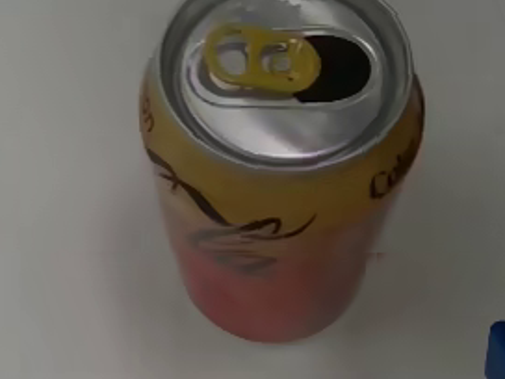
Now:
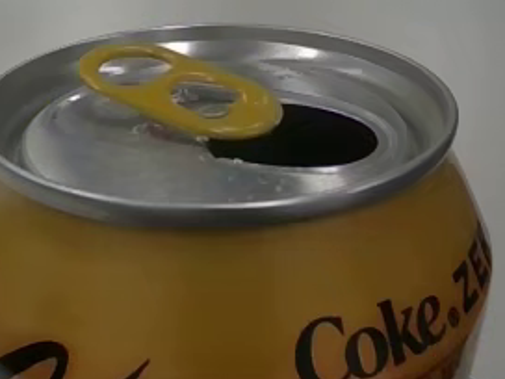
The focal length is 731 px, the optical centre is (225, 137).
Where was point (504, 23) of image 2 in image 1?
out of view
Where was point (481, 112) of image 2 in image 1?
out of view
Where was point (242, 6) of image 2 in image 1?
out of view
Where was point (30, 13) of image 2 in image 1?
out of view
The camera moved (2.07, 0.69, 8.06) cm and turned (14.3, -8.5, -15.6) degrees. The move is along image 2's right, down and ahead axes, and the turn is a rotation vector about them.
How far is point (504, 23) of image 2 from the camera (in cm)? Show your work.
In image 1: out of view, so can't triangulate
Depth by eye ≈ 31.1 cm
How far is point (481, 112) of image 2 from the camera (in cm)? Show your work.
In image 1: out of view, so can't triangulate
Depth by eye ≈ 27.3 cm
